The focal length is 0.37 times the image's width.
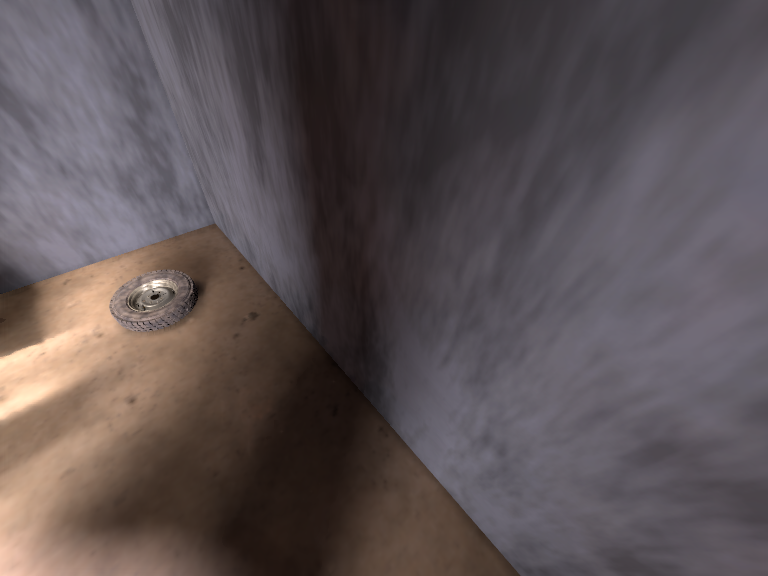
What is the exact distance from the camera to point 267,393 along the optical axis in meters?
1.97

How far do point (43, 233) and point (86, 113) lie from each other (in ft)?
3.18

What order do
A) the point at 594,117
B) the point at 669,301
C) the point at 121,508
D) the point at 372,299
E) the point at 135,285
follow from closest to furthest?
the point at 594,117 < the point at 669,301 < the point at 372,299 < the point at 121,508 < the point at 135,285

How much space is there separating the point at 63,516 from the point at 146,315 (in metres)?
1.15

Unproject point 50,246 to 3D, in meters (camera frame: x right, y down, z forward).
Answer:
(-2.592, -0.323, 2.349)

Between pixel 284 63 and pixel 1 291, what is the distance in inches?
117.86

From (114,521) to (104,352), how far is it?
3.580ft

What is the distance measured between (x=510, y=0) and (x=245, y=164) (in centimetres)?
159.4

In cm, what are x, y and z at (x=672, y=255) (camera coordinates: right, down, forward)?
(46.2, -5.2, 48.4)

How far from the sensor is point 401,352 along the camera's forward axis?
1.33m

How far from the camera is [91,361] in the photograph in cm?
201.3

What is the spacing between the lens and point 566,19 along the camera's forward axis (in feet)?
1.48

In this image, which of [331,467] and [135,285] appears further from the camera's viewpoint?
[135,285]

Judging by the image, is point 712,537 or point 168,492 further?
point 168,492

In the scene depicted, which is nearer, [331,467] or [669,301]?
[669,301]

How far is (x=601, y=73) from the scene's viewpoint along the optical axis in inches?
17.69

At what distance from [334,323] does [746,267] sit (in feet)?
5.32

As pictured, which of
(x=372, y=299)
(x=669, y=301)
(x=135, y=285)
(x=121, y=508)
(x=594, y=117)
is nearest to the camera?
(x=594, y=117)

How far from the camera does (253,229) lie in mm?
2188

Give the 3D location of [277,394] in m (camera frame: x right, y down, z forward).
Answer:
(-0.694, 0.694, 1.968)

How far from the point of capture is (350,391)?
79.67 inches

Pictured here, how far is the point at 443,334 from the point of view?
1041 mm

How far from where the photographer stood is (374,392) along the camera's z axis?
1836mm
